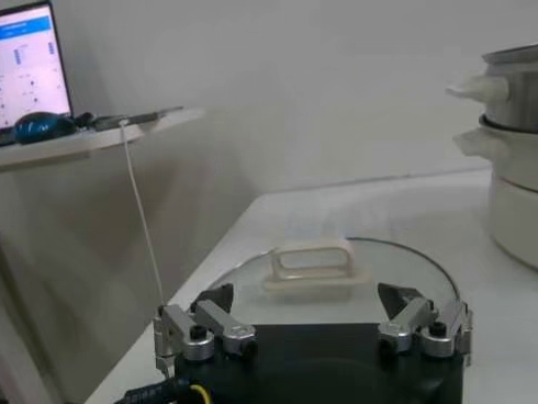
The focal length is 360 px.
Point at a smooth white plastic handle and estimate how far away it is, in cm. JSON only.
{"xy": [485, 89], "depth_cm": 35.7}
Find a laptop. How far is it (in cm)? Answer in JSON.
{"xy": [0, 81], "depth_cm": 73.6}
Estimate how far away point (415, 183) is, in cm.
69.5
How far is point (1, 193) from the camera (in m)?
0.977
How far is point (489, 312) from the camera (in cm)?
33.3
